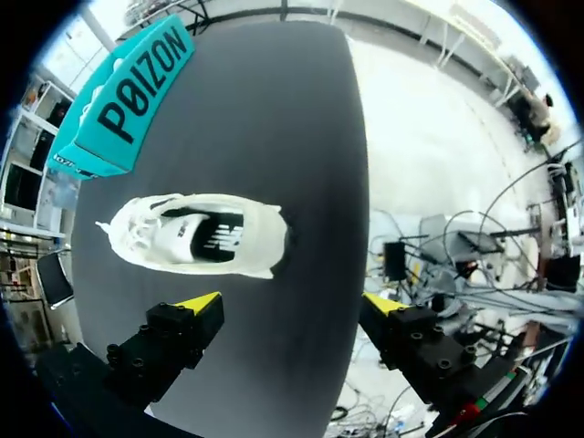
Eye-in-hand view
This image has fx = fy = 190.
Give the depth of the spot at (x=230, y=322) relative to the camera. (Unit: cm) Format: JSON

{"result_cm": 23.3}

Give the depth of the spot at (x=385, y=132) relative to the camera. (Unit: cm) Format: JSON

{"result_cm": 106.9}

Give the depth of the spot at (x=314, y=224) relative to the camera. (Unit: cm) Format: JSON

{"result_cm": 25.0}

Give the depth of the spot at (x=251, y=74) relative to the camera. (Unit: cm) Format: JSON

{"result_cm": 29.1}

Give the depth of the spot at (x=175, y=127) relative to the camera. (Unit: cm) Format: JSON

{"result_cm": 27.7}

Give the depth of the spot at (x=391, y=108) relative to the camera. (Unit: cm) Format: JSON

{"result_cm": 110.5}

